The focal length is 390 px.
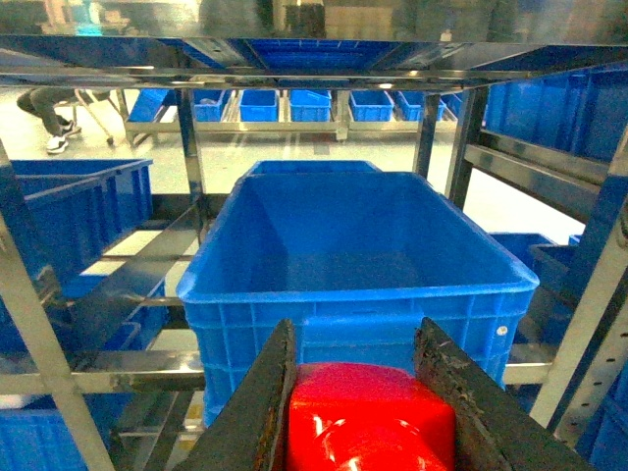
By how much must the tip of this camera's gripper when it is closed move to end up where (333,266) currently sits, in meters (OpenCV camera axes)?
(0.017, 0.017, 0.637)

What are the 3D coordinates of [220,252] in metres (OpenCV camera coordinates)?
(-0.116, 0.009, 0.464)

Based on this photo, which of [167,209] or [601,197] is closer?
[601,197]

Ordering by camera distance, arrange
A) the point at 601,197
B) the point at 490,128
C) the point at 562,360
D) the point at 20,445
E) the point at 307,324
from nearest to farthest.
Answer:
the point at 307,324, the point at 601,197, the point at 562,360, the point at 20,445, the point at 490,128

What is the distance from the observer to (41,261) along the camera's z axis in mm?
445

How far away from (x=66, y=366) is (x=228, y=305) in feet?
0.98

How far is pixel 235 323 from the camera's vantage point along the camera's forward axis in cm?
33.8

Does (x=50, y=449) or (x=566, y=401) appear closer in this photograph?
(x=566, y=401)

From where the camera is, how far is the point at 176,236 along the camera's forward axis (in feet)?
3.09

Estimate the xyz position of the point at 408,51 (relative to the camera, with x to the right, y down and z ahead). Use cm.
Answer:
(10.1, -22.0, 44.4)

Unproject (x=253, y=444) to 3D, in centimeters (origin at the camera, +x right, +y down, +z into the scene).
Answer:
(-1.0, 3.1, 6.1)

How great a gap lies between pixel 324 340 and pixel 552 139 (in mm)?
762

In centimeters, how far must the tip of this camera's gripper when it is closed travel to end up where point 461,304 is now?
27.3

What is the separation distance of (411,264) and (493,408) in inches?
26.68

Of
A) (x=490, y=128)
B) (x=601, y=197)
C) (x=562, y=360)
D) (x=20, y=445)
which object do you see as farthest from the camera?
(x=490, y=128)

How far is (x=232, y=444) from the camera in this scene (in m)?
0.06

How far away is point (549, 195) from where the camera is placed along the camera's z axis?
74.8 centimetres

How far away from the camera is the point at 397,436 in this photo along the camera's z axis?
68 mm

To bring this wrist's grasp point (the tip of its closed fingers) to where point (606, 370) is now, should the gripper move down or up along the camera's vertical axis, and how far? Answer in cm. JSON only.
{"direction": "down", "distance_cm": 15.2}

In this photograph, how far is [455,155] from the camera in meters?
1.10

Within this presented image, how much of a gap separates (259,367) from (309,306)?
0.26 metres

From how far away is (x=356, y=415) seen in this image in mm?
72

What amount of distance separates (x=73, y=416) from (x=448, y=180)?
1019mm

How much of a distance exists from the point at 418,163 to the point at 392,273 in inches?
20.89

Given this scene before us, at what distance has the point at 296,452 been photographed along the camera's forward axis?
0.07 meters

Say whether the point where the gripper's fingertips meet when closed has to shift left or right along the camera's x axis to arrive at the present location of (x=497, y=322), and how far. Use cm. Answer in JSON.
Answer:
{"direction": "right", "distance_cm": 15.6}
